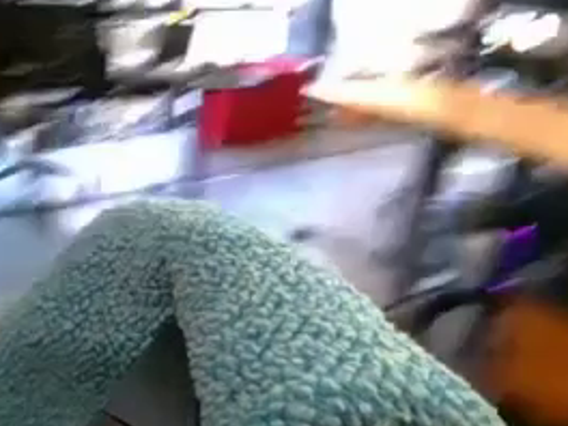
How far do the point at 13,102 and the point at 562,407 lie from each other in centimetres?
202.5

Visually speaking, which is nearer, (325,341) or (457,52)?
(325,341)

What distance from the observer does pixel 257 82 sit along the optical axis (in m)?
3.40

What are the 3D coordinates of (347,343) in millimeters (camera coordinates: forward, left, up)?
(81, -7, -15)

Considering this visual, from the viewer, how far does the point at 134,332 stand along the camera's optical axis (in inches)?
4.05

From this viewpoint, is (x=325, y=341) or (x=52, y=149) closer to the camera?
(x=325, y=341)

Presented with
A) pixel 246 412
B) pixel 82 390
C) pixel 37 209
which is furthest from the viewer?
pixel 37 209

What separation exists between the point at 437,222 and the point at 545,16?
943 mm

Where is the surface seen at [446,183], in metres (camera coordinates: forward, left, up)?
(3.118, -0.659, 0.119)

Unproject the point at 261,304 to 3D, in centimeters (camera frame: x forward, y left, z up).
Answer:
(8.7, 0.3, -1.1)

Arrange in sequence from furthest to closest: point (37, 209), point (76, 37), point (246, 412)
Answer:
point (37, 209)
point (76, 37)
point (246, 412)

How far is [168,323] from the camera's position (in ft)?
0.33

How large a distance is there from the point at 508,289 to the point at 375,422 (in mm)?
2342

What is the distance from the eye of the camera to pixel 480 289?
2.53 metres

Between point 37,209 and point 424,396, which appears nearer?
point 424,396

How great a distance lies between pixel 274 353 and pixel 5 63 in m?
2.46

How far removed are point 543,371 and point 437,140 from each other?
3.221 ft

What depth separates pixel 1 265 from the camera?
285.2 cm

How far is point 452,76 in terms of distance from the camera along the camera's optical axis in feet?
11.59

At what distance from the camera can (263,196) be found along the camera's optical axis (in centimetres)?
402.5

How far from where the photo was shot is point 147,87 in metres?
2.85

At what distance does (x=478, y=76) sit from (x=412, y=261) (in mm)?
1016

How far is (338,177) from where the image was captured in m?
4.57
